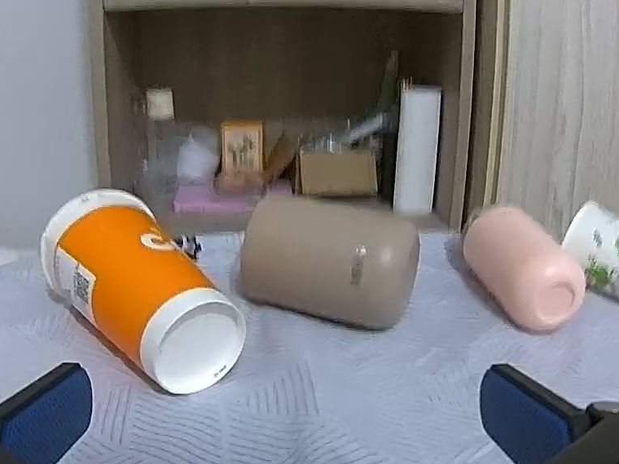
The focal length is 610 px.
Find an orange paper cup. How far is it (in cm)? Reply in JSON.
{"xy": [142, 290], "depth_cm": 31.9}
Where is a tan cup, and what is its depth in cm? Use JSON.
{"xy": [327, 261], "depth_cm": 37.1}
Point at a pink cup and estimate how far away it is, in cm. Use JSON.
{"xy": [520, 265], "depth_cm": 37.9}
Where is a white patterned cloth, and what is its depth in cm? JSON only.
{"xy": [313, 442], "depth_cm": 28.4}
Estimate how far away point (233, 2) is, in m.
0.712
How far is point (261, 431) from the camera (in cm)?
29.4
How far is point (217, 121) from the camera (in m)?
1.019
